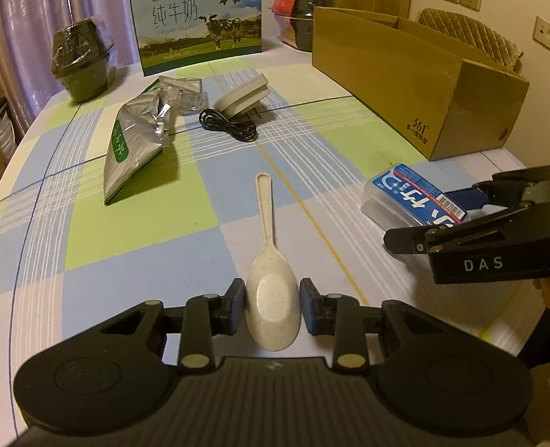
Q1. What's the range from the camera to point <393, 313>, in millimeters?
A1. Roughly 84 mm.

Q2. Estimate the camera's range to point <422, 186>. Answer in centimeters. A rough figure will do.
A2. Depth: 19 cm.

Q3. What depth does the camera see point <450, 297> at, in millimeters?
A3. I'd say 161 mm.

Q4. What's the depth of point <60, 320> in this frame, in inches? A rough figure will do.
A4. About 6 in.

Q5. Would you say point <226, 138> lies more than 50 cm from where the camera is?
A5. No.

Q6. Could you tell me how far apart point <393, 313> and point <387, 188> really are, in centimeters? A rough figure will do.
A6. It's about 13 cm.

